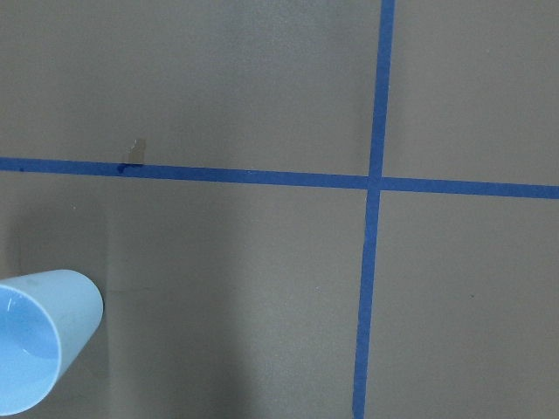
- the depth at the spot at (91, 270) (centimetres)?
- 30.6 cm
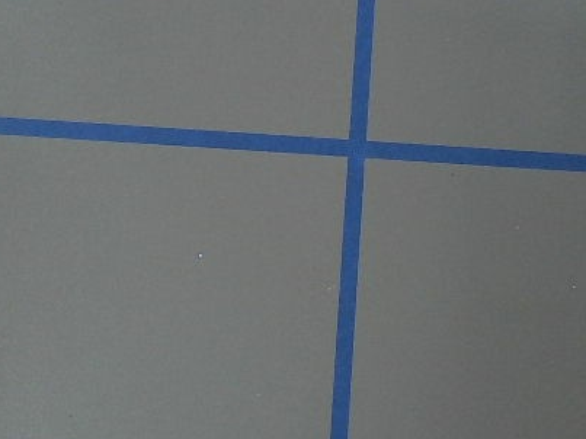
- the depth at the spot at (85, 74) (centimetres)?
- 38.9 cm
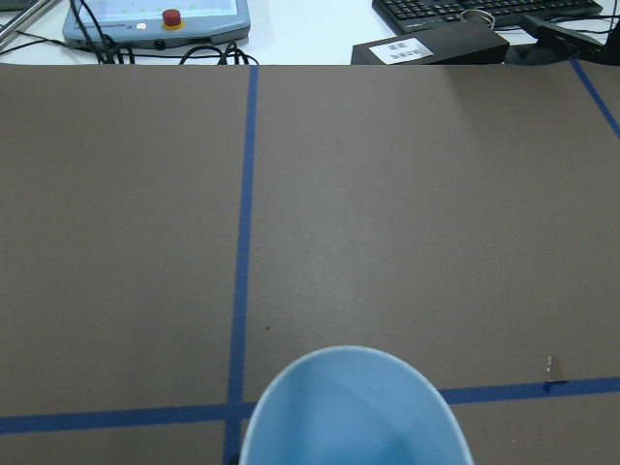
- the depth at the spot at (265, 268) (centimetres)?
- 35.3 cm
